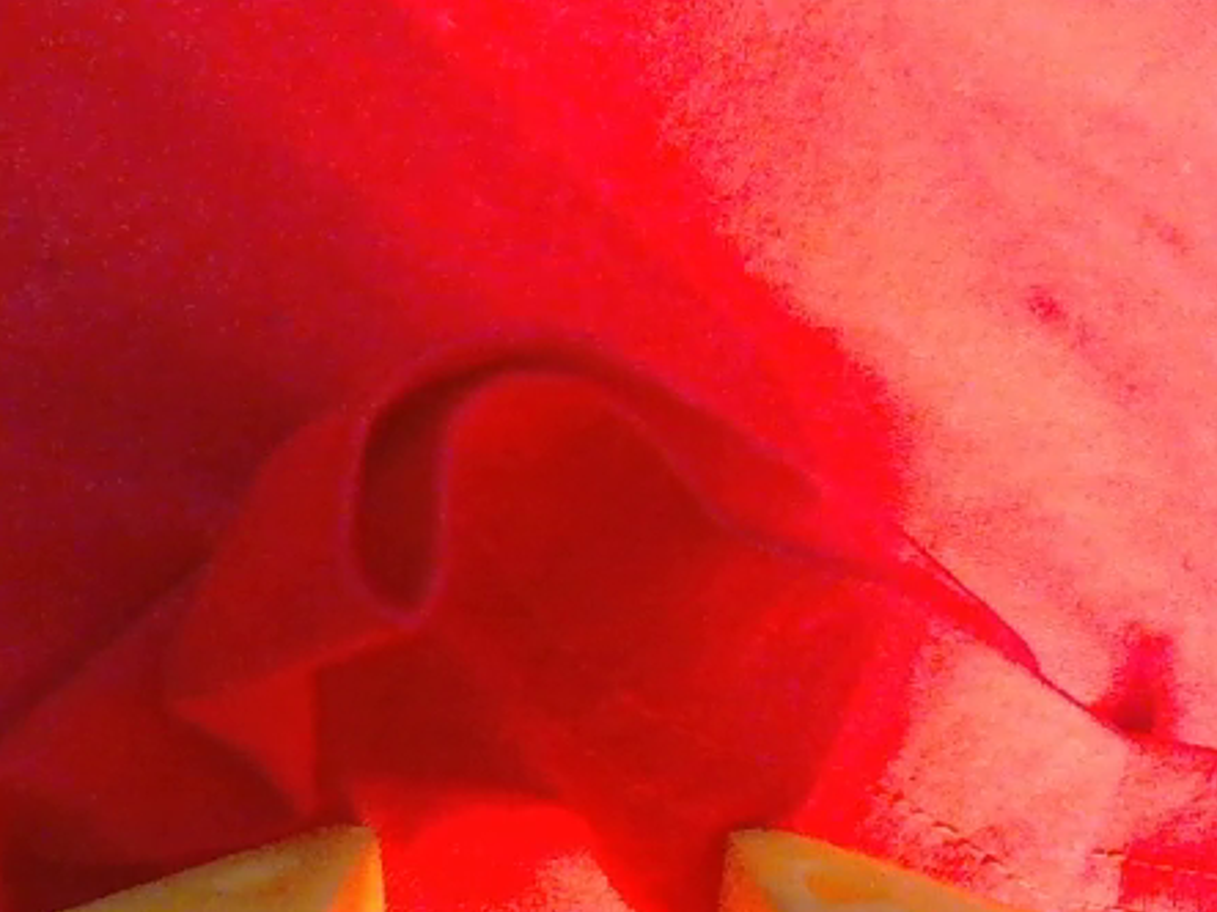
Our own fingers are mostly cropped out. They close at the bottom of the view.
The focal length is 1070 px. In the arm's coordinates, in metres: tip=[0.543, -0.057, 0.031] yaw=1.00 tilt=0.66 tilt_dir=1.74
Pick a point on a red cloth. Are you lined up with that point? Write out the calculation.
Red cloth: at (111, 174)
Going straight down, the gripper lands at: (504, 850)
Gap right in the image ~ -0.034 m
Gap up in the image ~ 0.060 m
Image right, in the arm's axes = (cos(yaw), sin(yaw)) = (cos(1.00), sin(1.00)) = (0.540, 0.841)
Image up, in the arm's axes = (-sin(yaw), cos(yaw)) = (-0.841, 0.540)
Move = gap right * image right + gap up * image up = -0.034 * (0.540, 0.841) + 0.060 * (-0.841, 0.540) = (-0.069, 0.004) m
Goal = tip + move = (0.543, -0.057) + (-0.069, 0.004) = (0.474, -0.053) m
Length of the move = sqrt((-0.069)**2 + 0.004**2) = 0.069 m
Lined up (within 0.02 m)? 0.069 >= 0.02, so no
